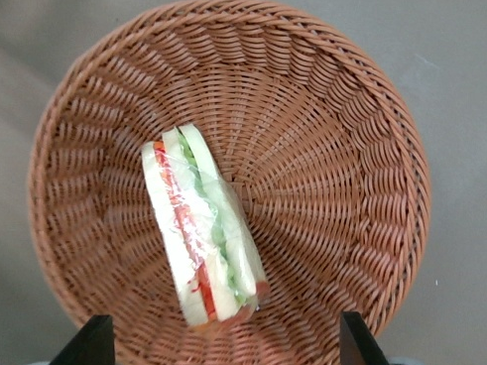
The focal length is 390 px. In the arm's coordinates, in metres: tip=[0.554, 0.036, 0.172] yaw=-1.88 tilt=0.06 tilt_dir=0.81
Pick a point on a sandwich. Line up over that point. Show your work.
Sandwich: pixel (217, 272)
Spot straight below the gripper: (237, 250)
Gap right in the picture ≈ -0.012 m
Gap up in the picture ≈ -0.010 m
Picture right, in the arm's axes = (cos(yaw), sin(yaw)) = (cos(-1.88), sin(-1.88)) = (-0.304, -0.953)
Picture up, in the arm's axes = (-sin(yaw), cos(yaw)) = (0.953, -0.304)
Move = gap right · picture right + gap up · picture up = -0.012 · (-0.304, -0.953) + (-0.010) · (0.953, -0.304) = (-0.006, 0.014) m
New position = tip + move = (0.554, 0.036) + (-0.006, 0.014) = (0.548, 0.050) m
Length of the move = √((-0.006)² + 0.014²) = 0.015 m
Lined up before moving (within 0.02 m)? 0.015 < 0.02, so yes
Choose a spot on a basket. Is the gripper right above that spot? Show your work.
Basket: pixel (310, 133)
Spot straight below the gripper: (237, 250)
Gap right in the picture ≈ 0.052 m
Gap up in the picture ≈ 0.066 m
Picture right, in the arm's axes = (cos(yaw), sin(yaw)) = (cos(-1.88), sin(-1.88)) = (-0.304, -0.953)
Picture up, in the arm's axes = (-sin(yaw), cos(yaw)) = (0.953, -0.304)
Move = gap right · picture right + gap up · picture up = 0.052 · (-0.304, -0.953) + 0.066 · (0.953, -0.304) = (0.047, -0.070) m
New position = tip + move = (0.554, 0.036) + (0.047, -0.070) = (0.601, -0.034) m
Length of the move = √(0.047² + (-0.070)²) = 0.084 m
Lined up (within 0.02 m)? 0.084 ≥ 0.02, so no
